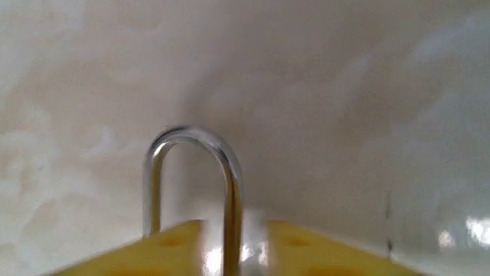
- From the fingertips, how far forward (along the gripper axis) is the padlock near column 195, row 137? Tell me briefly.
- The padlock near column 195, row 137: 1.9cm.
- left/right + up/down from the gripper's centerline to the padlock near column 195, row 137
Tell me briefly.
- Shift it 1.0cm left and 1.7cm up.
